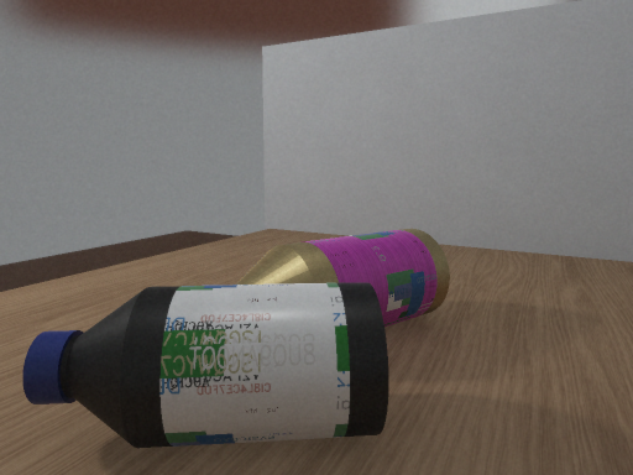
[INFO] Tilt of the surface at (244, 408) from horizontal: 84 degrees
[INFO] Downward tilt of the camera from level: 10 degrees
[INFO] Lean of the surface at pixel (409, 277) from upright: 15 degrees
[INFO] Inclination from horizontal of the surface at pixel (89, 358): 63 degrees
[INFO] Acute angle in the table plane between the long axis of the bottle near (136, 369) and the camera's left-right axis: 5 degrees
